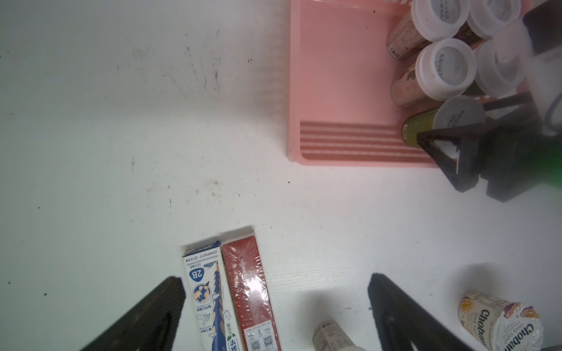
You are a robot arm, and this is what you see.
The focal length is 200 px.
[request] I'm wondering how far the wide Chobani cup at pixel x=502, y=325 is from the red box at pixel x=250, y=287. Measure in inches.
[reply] 14.3 inches
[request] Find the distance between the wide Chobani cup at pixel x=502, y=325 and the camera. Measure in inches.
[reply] 11.1 inches
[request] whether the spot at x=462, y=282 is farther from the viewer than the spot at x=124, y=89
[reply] yes
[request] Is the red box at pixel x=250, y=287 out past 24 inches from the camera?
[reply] no
